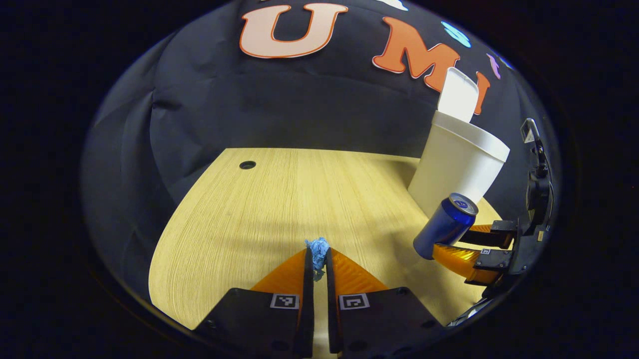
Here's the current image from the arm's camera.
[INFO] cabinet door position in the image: Not in view.
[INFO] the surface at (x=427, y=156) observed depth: 0.377 m.
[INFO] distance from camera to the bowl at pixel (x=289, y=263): Bowl not visible.
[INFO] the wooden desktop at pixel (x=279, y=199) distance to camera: 0.385 m.
